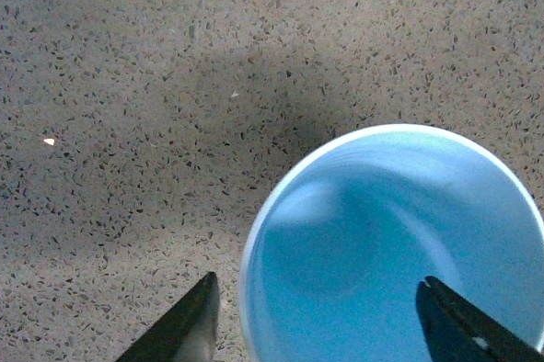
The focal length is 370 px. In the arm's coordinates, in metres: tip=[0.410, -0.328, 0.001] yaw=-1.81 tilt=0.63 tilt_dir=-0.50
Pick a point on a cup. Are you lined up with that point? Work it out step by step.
Cup: at (323, 292)
Where the gripper would land if it went straight down: (275, 270)
Error right in the image: about 0.022 m
Error up in the image: about -0.010 m
Image right, in the arm's axes = (cos(yaw), sin(yaw)) = (cos(-1.81), sin(-1.81)) = (-0.237, -0.972)
Image up, in the arm's axes = (-sin(yaw), cos(yaw)) = (0.972, -0.237)
Move = error right * image right + error up * image up = 0.022 * (-0.237, -0.972) + (-0.010) * (0.972, -0.237) = (-0.015, -0.019) m
Target = tip + move = (0.410, -0.328) + (-0.015, -0.019) = (0.395, -0.347) m
Distance to move = sqrt((-0.015)^2 + (-0.019)^2) = 0.024 m
Lined up (within 0.02 m)? 0.024 >= 0.02, so no
